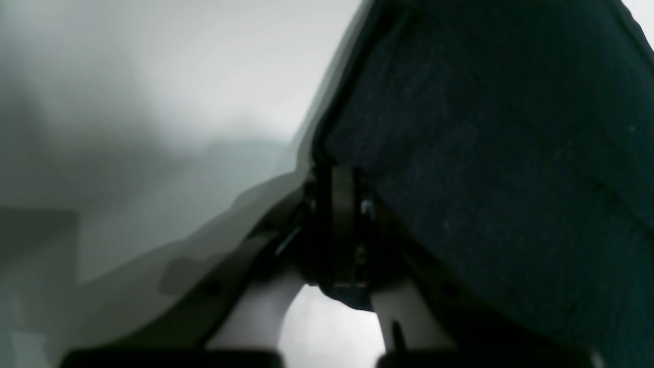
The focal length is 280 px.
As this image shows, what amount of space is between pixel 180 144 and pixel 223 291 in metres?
0.074

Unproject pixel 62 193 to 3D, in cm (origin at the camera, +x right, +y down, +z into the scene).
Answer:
(-10.0, 0.3, 10.1)

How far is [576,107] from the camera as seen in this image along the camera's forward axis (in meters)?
0.155

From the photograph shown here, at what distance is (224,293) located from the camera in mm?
60

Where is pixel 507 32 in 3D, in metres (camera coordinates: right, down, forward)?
(0.090, -0.080, 0.142)

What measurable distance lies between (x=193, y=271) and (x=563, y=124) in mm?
204

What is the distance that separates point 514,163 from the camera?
147 mm

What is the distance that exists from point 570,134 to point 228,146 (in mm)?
183

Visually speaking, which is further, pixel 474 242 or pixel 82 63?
pixel 474 242

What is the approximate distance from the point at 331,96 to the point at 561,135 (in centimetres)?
13.3

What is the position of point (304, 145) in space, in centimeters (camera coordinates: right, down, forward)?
(-1.3, -1.9, 12.6)

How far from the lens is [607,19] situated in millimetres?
157

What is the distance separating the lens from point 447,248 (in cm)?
14.2

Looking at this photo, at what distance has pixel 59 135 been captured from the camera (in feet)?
0.329

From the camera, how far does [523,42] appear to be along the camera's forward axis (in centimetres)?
14.5

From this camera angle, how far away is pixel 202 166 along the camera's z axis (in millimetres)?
114

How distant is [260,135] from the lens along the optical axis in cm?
12.1

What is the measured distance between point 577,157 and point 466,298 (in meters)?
0.153

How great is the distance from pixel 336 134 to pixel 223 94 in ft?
0.164
